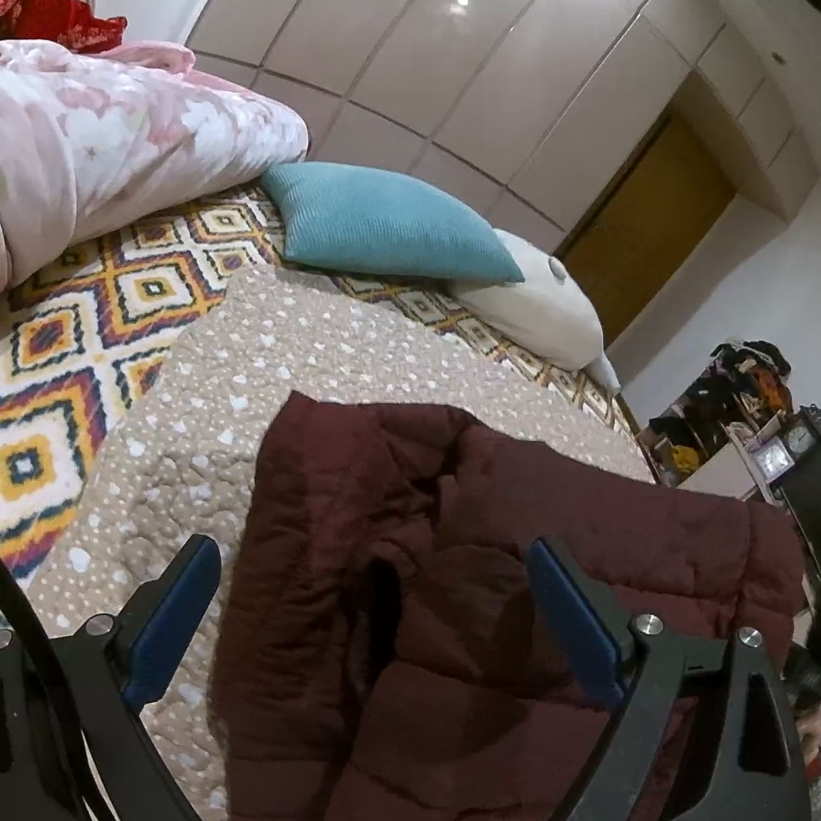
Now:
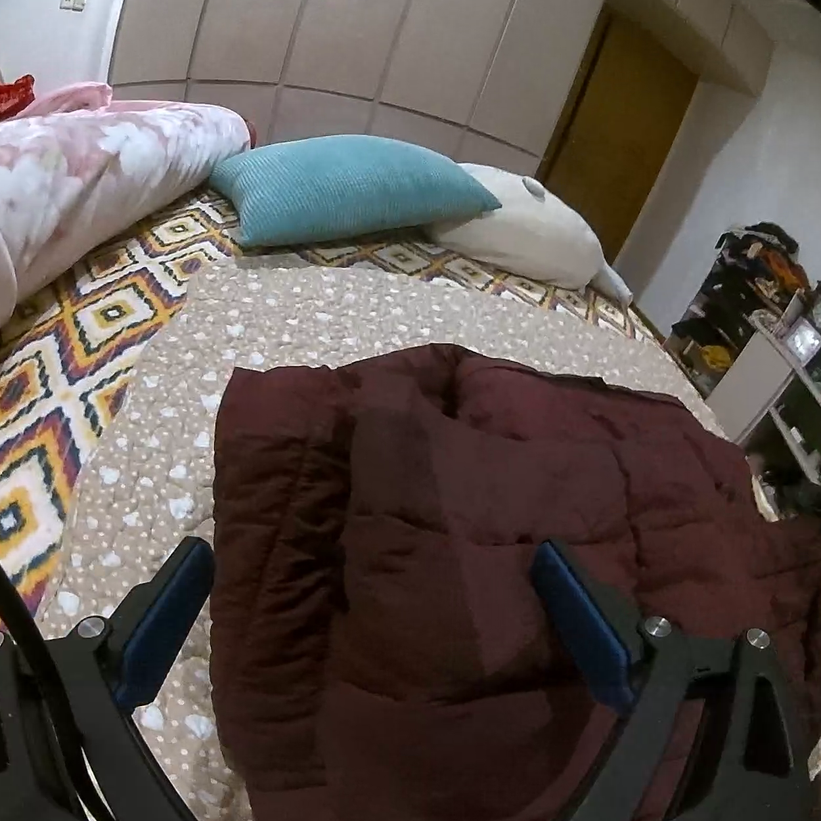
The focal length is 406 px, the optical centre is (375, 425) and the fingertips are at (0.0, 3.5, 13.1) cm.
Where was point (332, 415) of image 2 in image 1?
[373, 452]
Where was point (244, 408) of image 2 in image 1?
[302, 432]
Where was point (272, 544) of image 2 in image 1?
[307, 549]
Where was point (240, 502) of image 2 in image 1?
[287, 508]
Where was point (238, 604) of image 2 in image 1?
[268, 593]
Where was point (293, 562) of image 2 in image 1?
[320, 567]
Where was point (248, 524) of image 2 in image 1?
[290, 528]
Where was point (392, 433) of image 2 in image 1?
[407, 474]
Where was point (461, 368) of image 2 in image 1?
[467, 434]
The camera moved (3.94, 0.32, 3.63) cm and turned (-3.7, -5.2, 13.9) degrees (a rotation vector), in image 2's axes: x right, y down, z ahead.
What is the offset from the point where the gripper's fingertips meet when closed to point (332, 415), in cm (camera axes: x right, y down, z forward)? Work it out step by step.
Same point in image 1: (373, 452)
Lens distortion: small
Without the rotation = (373, 452) rotated by (3.7, 5.2, -13.9) degrees = (413, 421)
Parallax in x = 413 - 332 = 81 px
Pixels from centre = 413 - 375 = 38 px
Depth = (focal length * move right - pixels from centre * move ahead) / parallax = (406 * 3.94 - 38 * 3.63) / 81 = (1599.64 - 137.94) / 81 = 1461.7 / 81 = 18.0 cm
Right of the camera = (x - centre x) * depth / focal length = (332 - 375) * 18.0 / 406 = -1.9 cm
Down from the camera = (y - centre y) * depth / focal length = (415 - 425) * 18.0 / 406 = -0.4 cm
From the fingertips = (right, down, depth) - fingertips = (-1.9, -0.4, 18.0) - (0.0, 3.5, 13.1) = (-1.9, -3.9, 4.9) cm
If I closed now, would that point be between the fingertips? no
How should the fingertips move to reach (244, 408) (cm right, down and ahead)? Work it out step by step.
Same point in image 1: (302, 432)
Lens distortion: small
Without the rotation = (302, 432) rotated by (3.7, 5.2, -13.9) degrees = (340, 419)
Parallax in x = 340 - 244 = 96 px
Pixels from centre = 340 - 375 = -35 px
Depth = (focal length * move right - pixels from centre * move ahead) / parallax = (406 * 3.94 - (-35) * 3.63) / 96 = (1599.64 - (-127.05)) / 96 = 1726.69 / 96 = 18.0 cm
Right of the camera: about -6.0 cm
Down from the camera: about -0.8 cm
From the fingertips = (right, down, depth) - fingertips = (-6.0, -0.8, 18.0) - (0.0, 3.5, 13.1) = (-6.0, -4.3, 4.9) cm
If I closed now, would that point be between the fingertips? no
